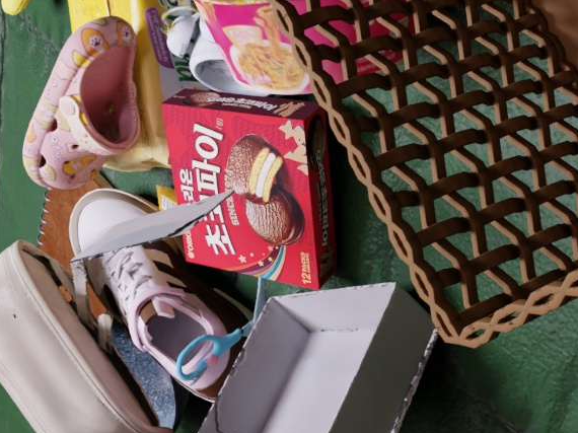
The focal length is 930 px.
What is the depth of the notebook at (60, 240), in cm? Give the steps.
Edges: (100, 171), (94, 316)
True span across the line of sight ≈ 17.6 cm
Span in the image = √((100 - 94)² + (316 - 171)²) = 145 px
Distance = focal length × true span / span in the image = 930 × 17.6 / 145 = 112.9 cm
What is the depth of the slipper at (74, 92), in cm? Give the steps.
Edges: (124, 20), (50, 189)
True span across the line of sight ≈ 16.8 cm
Span in the image = √((124 - 50)² + (189 - 20)²) = 184 px
Distance = focal length × true span / span in the image = 930 × 16.8 / 184 = 84.9 cm
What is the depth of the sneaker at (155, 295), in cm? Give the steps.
Edges: (82, 196), (225, 376)
True span across the line of sight ≈ 22.3 cm
Span in the image = √((225 - 82)² + (376 - 196)²) = 230 px
Distance = focal length × true span / span in the image = 930 × 22.3 / 230 = 90.2 cm
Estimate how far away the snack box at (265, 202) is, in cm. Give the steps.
Edges: (248, 96), (250, 275)
True span across the line of sight ≈ 15.0 cm
Span in the image = √((250 - 248)² + (275 - 96)²) = 179 px
Distance = focal length × true span / span in the image = 930 × 15.0 / 179 = 77.9 cm
